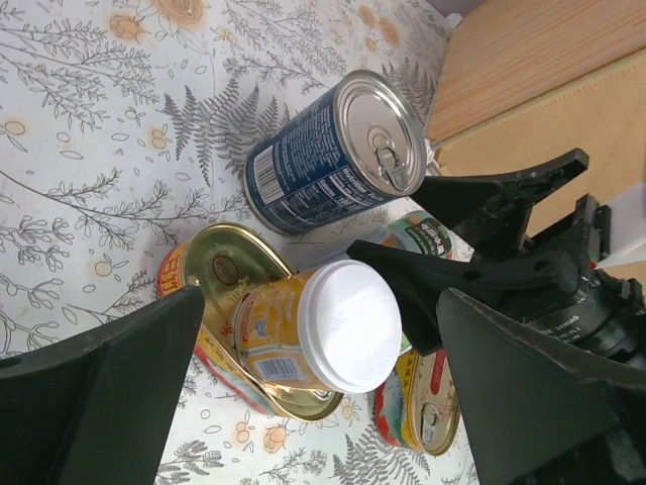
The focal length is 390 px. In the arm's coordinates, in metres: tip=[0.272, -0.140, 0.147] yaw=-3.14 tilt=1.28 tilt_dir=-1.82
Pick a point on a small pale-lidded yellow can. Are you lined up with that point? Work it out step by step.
Small pale-lidded yellow can: at (319, 328)
Where the gripper would land if lowered straight down: (204, 320)
Error right in the picture ≈ 0.022 m
Error up in the picture ≈ -0.008 m
Picture right, in the arm's axes = (cos(yaw), sin(yaw)) = (cos(-3.14), sin(-3.14)) = (-1.000, -0.002)
Picture up, in the arm's axes = (-sin(yaw), cos(yaw)) = (0.002, -1.000)
Move = error right · picture right + error up · picture up = 0.022 · (-1.000, -0.002) + (-0.008) · (0.002, -1.000) = (-0.022, 0.008) m
Target = tip + move = (0.272, -0.140) + (-0.022, 0.008) = (0.250, -0.132) m
Length of the move = √((-0.022)² + 0.008²) = 0.023 m
Lined up (within 0.02 m)? 0.023 ≥ 0.02, so no
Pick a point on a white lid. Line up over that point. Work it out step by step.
White lid: at (348, 310)
Where the gripper would land if lowered straight down: (204, 320)
Error right in the picture ≈ 0.040 m
Error up in the picture ≈ 0.002 m
Picture right, in the arm's axes = (cos(yaw), sin(yaw)) = (cos(-3.14), sin(-3.14)) = (-1.000, -0.002)
Picture up, in the arm's axes = (-sin(yaw), cos(yaw)) = (0.002, -1.000)
Move = error right · picture right + error up · picture up = 0.040 · (-1.000, -0.002) + 0.002 · (0.002, -1.000) = (-0.040, -0.002) m
Target = tip + move = (0.272, -0.140) + (-0.040, -0.002) = (0.232, -0.142) m
Length of the move = √((-0.040)² + (-0.002)²) = 0.040 m
Lined up already (within 0.02 m)? 0.040 ≥ 0.02, so no
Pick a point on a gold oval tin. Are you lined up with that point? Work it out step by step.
Gold oval tin: at (225, 260)
Where the gripper would land if lowered straight down: (204, 320)
Error right in the picture ≈ 0.010 m
Error up in the picture ≈ 0.037 m
Picture right, in the arm's axes = (cos(yaw), sin(yaw)) = (cos(-3.14), sin(-3.14)) = (-1.000, -0.002)
Picture up, in the arm's axes = (-sin(yaw), cos(yaw)) = (0.002, -1.000)
Move = error right · picture right + error up · picture up = 0.010 · (-1.000, -0.002) + 0.037 · (0.002, -1.000) = (-0.010, -0.037) m
Target = tip + move = (0.272, -0.140) + (-0.010, -0.037) = (0.262, -0.177) m
Length of the move = √((-0.010)² + (-0.037)²) = 0.038 m
Lined up (within 0.02 m)? 0.038 ≥ 0.02, so no
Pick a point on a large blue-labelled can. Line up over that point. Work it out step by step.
Large blue-labelled can: at (350, 156)
Where the gripper would land if lowered straight down: (204, 320)
Error right in the picture ≈ 0.045 m
Error up in the picture ≈ 0.090 m
Picture right, in the arm's axes = (cos(yaw), sin(yaw)) = (cos(-3.14), sin(-3.14)) = (-1.000, -0.002)
Picture up, in the arm's axes = (-sin(yaw), cos(yaw)) = (0.002, -1.000)
Move = error right · picture right + error up · picture up = 0.045 · (-1.000, -0.002) + 0.090 · (0.002, -1.000) = (-0.045, -0.090) m
Target = tip + move = (0.272, -0.140) + (-0.045, -0.090) = (0.227, -0.230) m
Length of the move = √((-0.045)² + (-0.090)²) = 0.101 m
Lined up already (within 0.02 m)? 0.101 ≥ 0.02, so no
